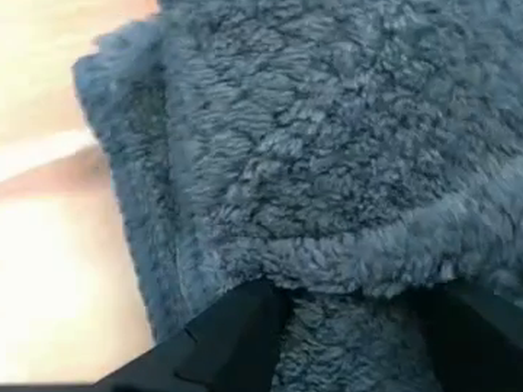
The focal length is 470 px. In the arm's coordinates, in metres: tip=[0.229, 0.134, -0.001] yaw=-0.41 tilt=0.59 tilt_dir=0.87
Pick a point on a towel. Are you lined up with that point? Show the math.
Towel: at (350, 295)
Where the gripper would land: (355, 294)
Offset right in the image ≈ -0.004 m
Offset up in the image ≈ -0.001 m
Image right, in the arm's axes = (cos(yaw), sin(yaw)) = (cos(-0.41), sin(-0.41)) = (0.917, -0.399)
Image up, in the arm's axes = (-sin(yaw), cos(yaw)) = (0.399, 0.917)
Move = offset right · image right + offset up · image up = -0.004 · (0.917, -0.399) + (-0.001) · (0.399, 0.917) = (-0.004, 0.001) m
Goal = tip + move = (0.229, 0.134) + (-0.004, 0.001) = (0.225, 0.135) m
Distance to move = √((-0.004)² + 0.001²) = 0.004 m
Lined up (within 0.02 m)? 0.004 < 0.02, so yes
